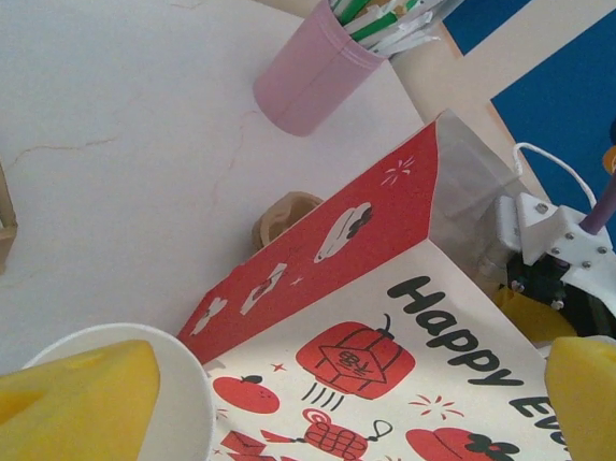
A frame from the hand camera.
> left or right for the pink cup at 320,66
left
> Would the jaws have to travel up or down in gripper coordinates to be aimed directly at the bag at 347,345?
down
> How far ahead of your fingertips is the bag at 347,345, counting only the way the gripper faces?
7.1 cm
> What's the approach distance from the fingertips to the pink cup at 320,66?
43.8 cm
